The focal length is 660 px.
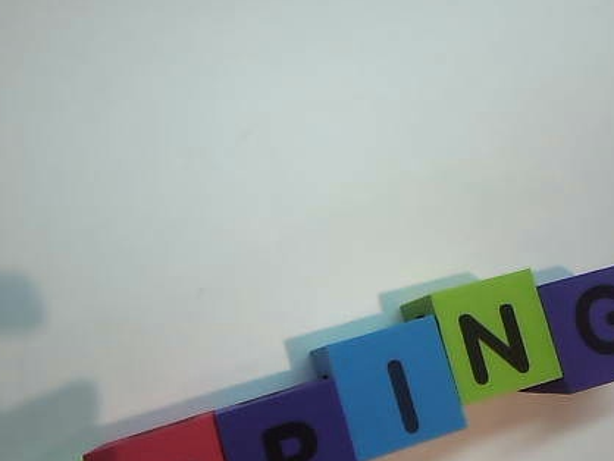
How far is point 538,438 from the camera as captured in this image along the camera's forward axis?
33.0 cm

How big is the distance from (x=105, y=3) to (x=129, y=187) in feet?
0.317

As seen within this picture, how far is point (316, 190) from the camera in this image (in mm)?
344

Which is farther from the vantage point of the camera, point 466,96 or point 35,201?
point 466,96

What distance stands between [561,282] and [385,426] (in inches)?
4.08

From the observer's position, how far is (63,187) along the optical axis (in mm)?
328

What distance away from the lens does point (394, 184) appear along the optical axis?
1.147ft

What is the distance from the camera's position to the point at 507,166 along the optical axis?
36.0 centimetres

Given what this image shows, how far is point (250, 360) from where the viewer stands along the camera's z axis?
0.321m

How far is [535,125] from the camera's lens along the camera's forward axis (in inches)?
14.47

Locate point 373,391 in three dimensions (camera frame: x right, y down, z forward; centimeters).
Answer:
(2.8, 6.8, 27.5)

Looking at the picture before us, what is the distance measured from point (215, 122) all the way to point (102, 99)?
0.182 feet

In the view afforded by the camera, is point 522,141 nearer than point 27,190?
No

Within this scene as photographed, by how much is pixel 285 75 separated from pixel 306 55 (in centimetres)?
1.6

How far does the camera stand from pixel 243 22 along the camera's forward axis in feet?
1.177

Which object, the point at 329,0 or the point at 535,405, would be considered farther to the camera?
the point at 329,0

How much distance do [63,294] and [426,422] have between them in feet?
0.579

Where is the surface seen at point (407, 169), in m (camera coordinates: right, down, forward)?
(0.053, -0.032, 0.353)

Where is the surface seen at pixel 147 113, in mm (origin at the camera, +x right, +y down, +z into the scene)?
(-79, -58, 342)

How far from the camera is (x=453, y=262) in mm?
345
